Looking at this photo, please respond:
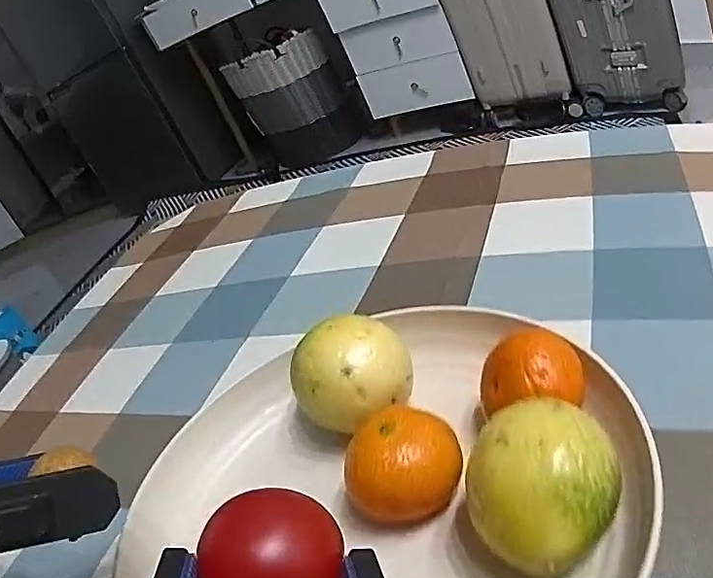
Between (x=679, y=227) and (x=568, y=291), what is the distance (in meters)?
0.099

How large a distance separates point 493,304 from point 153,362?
243 mm

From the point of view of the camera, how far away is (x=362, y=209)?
507mm

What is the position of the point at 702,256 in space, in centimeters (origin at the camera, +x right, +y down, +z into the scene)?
(20.4, -2.9, 31.1)

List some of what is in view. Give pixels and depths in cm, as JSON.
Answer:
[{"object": "red tomato", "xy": [270, 559], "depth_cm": 11.4}]

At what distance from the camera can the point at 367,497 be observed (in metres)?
0.215

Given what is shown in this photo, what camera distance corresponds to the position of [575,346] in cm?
23.9

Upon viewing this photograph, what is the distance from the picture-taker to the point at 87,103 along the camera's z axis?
2.459 metres

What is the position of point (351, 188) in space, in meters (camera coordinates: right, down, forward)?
(-0.003, -0.093, 0.552)

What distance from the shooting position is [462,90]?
202.0cm

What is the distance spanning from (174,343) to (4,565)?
0.667ft

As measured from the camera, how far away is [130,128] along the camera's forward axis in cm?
248.9

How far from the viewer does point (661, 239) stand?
33.6 centimetres

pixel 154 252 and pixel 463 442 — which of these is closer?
pixel 463 442

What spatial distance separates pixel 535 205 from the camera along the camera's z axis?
41.7 centimetres

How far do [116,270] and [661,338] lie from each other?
1.774 ft

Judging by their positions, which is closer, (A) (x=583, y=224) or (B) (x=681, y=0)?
(A) (x=583, y=224)

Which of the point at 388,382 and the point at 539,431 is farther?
the point at 388,382
